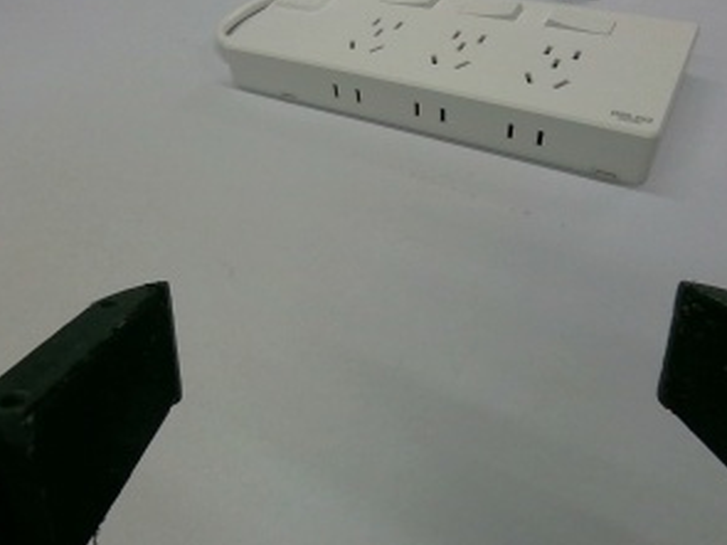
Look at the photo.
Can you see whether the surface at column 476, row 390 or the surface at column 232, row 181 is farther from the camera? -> The surface at column 232, row 181
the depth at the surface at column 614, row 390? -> 6.4 inches
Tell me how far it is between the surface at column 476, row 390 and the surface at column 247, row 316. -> 3.4 inches
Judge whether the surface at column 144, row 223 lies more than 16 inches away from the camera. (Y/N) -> N
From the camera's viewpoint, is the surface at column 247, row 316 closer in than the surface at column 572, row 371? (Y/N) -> N
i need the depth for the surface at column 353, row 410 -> 6.6 inches
